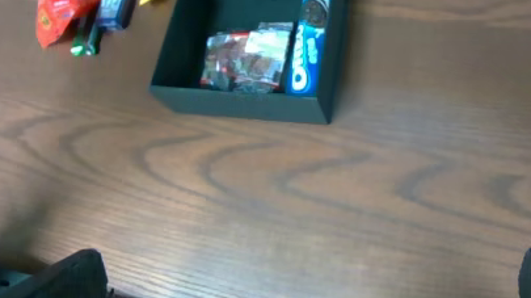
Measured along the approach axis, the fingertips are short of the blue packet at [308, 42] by 41.9 cm.
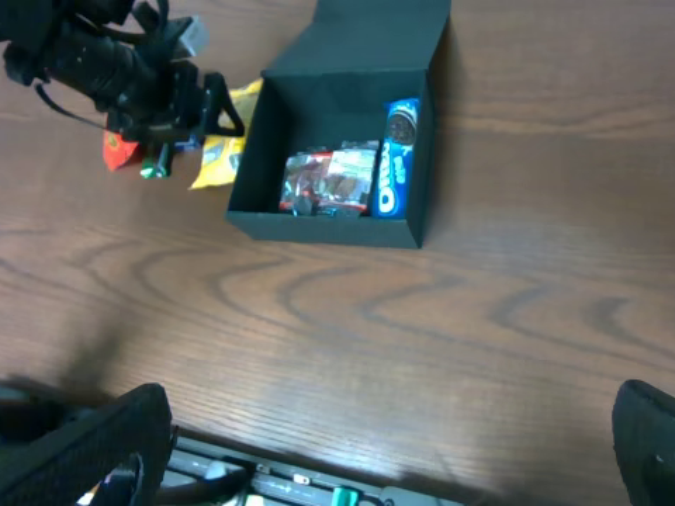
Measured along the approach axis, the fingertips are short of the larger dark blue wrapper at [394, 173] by 40.9 cm.
